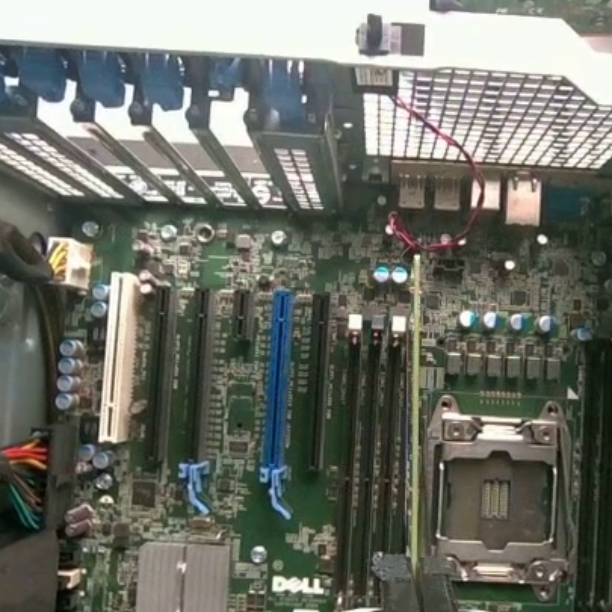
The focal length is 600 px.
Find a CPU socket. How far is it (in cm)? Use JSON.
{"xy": [497, 513], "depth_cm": 30.6}
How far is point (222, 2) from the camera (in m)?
0.17
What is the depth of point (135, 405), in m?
0.30
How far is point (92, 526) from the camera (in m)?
0.30
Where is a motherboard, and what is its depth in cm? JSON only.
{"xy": [272, 431], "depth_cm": 30.3}
